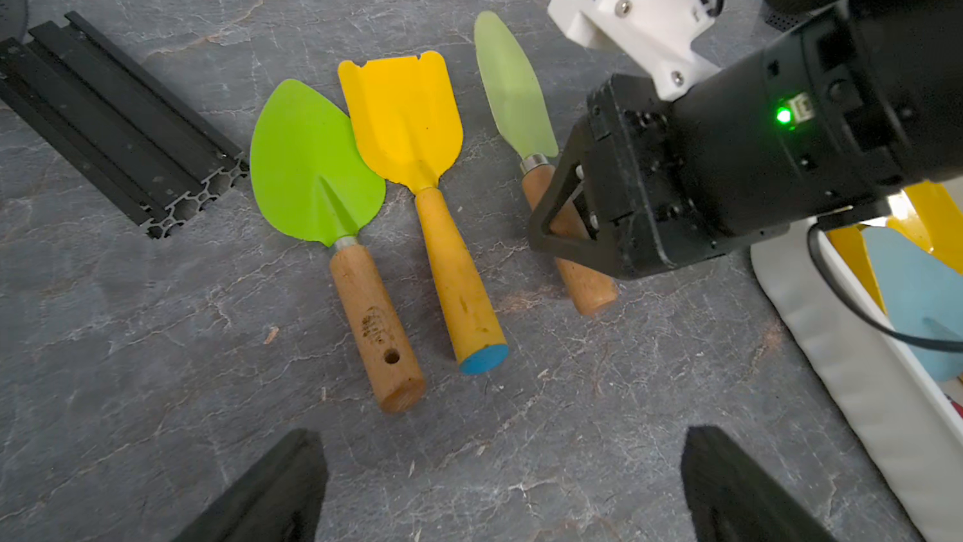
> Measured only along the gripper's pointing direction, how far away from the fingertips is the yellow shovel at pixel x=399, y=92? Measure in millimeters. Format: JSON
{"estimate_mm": 229}
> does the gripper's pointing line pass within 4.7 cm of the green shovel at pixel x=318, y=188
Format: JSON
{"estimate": false}
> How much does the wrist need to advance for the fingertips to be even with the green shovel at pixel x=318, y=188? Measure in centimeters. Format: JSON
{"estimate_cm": 17.2}
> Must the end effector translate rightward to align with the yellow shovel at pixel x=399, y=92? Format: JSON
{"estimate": false}
